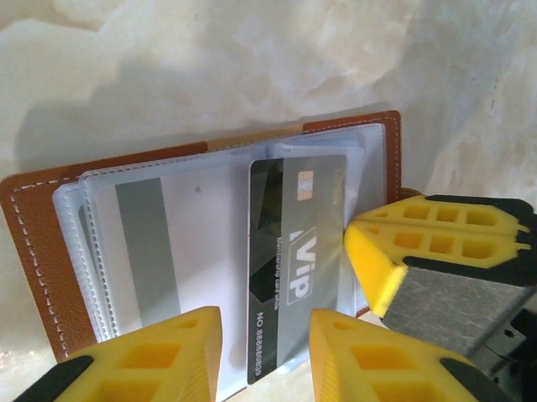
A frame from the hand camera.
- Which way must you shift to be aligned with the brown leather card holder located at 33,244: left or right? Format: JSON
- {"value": "left"}
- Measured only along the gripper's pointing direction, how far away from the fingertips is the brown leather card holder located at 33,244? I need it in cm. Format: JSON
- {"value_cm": 0.5}
